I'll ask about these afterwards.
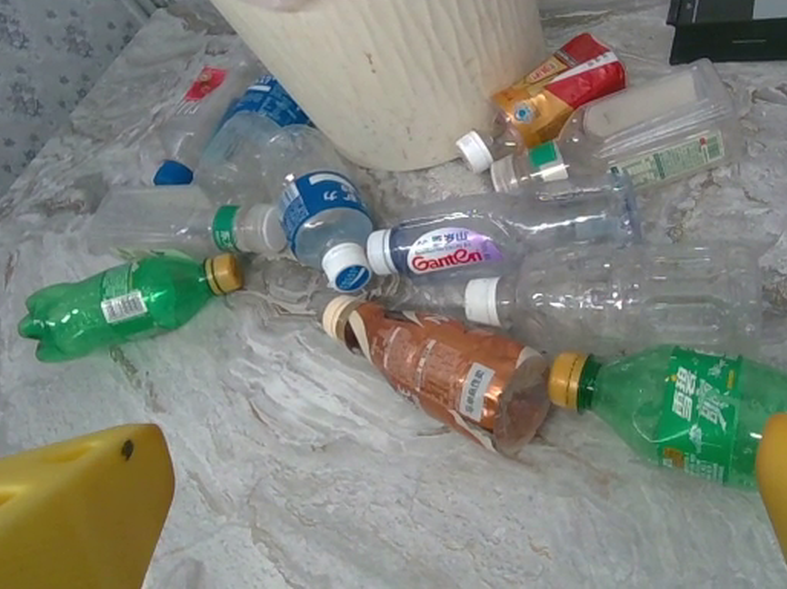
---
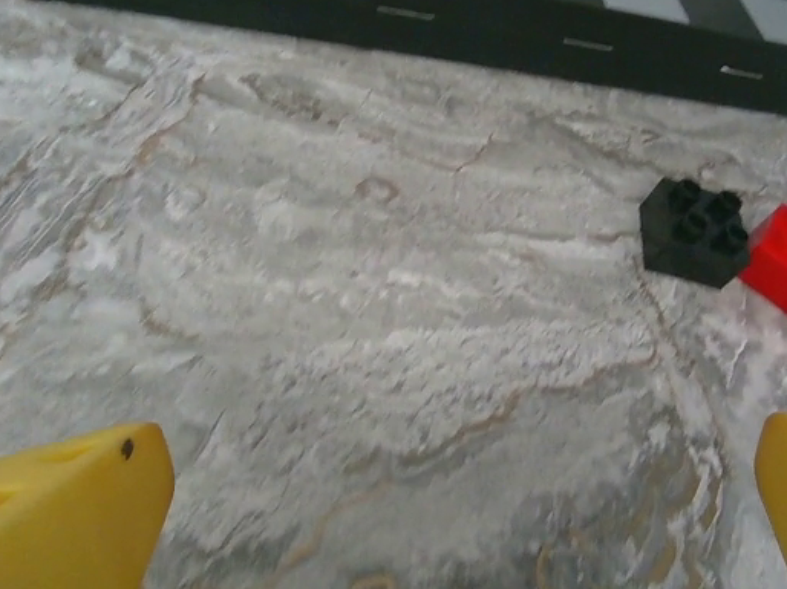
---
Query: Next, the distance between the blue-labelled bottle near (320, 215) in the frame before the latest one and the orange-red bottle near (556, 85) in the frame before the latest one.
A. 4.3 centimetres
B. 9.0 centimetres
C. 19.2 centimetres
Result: C
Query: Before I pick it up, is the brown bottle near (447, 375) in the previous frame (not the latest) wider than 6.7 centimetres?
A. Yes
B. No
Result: B
